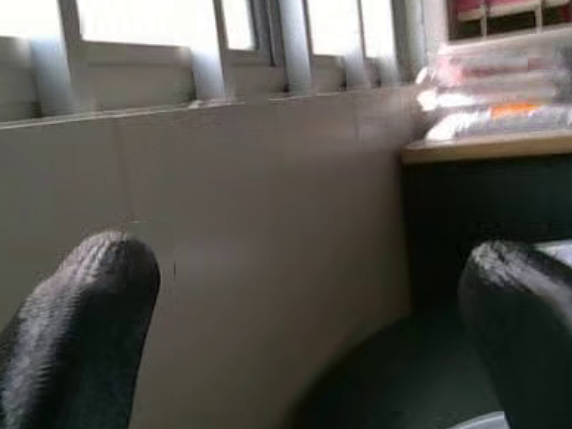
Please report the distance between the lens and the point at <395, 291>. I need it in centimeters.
Around 83.0 centimeters.

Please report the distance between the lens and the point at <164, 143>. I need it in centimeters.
Around 36.6 centimeters.

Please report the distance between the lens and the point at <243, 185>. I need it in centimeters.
Around 45.1 centimeters.

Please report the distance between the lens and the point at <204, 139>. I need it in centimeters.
Around 40.5 centimeters.

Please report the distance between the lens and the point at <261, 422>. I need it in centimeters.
Around 46.6 centimeters.

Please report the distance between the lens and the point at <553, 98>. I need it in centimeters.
Around 84.9 centimeters.

